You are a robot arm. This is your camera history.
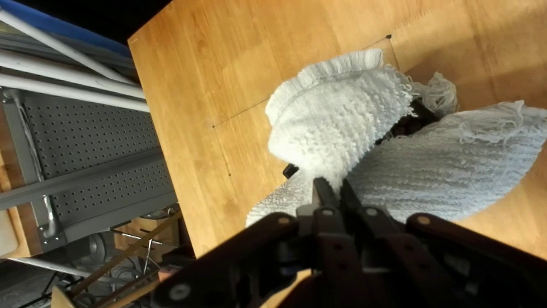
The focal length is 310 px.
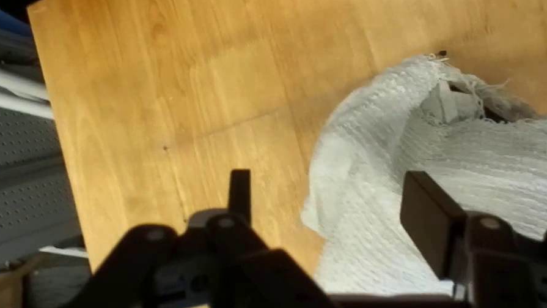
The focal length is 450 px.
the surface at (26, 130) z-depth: 1165 mm
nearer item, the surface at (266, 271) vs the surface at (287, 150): the surface at (266, 271)
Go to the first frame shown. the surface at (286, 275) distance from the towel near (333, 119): 93 mm
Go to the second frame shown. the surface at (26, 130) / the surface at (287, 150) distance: 975 mm
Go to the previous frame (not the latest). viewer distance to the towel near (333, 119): 181 mm
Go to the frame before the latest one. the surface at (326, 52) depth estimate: 414 mm
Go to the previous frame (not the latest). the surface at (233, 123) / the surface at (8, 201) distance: 701 mm
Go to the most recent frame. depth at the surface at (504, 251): 111 mm
